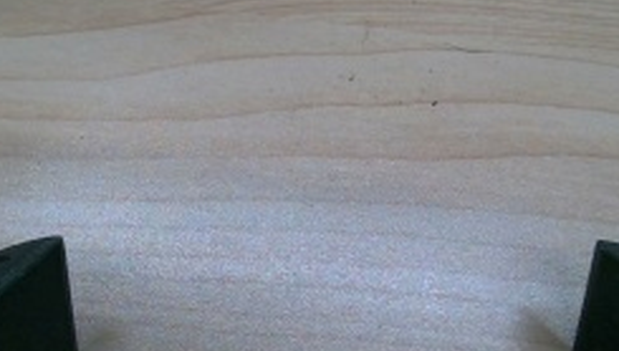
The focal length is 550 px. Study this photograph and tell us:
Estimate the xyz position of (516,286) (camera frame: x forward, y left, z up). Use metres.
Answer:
(0.134, -0.050, -0.027)

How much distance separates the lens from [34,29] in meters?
0.177

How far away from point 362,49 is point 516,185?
0.064 metres

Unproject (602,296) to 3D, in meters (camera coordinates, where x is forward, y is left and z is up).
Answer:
(0.090, -0.047, -0.020)

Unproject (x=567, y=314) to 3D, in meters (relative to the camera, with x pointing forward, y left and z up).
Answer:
(0.129, -0.060, -0.033)

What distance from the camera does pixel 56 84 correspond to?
165 mm

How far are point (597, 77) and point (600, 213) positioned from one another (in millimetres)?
49

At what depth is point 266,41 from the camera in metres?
0.179

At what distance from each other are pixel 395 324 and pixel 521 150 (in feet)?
0.212

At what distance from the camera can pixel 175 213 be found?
0.141 m

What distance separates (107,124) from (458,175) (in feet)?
0.327

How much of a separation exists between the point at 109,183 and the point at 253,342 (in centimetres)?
5.9

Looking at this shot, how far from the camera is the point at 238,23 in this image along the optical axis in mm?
183

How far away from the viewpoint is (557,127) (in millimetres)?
162

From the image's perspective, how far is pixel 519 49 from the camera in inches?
7.15

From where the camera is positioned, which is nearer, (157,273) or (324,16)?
(157,273)

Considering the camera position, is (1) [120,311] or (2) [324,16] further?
(2) [324,16]

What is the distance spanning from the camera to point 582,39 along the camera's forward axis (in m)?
0.182

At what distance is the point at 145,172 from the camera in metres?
0.148

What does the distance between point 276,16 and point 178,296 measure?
0.337 feet
